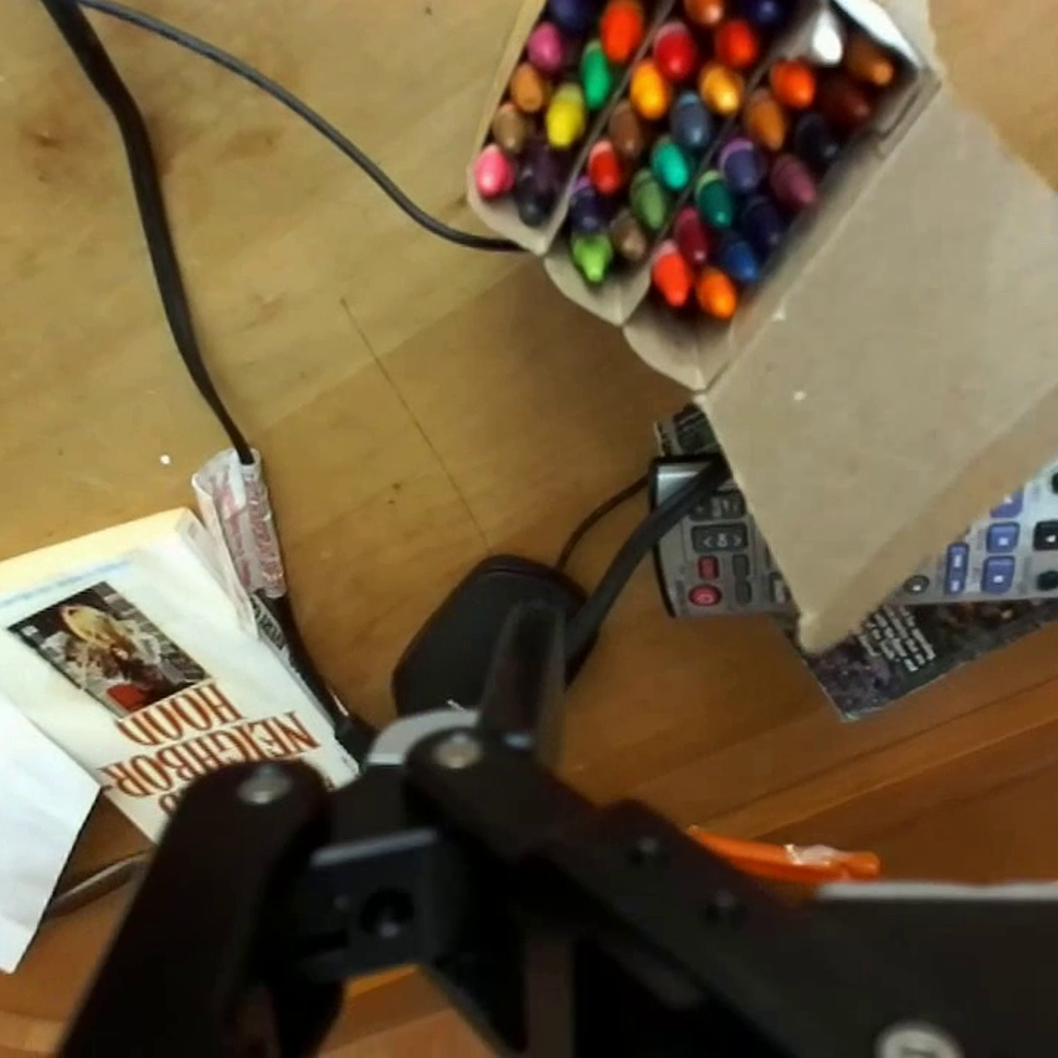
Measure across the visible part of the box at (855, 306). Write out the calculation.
Physical span ≈ 7.3 cm
Edges: (711, 422), (1028, 169)
Span in pixels = √((1028 − 711)² + (422 − 169)²) = 406 px
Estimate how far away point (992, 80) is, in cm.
29.9
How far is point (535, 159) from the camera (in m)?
0.215
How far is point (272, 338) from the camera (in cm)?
34.5
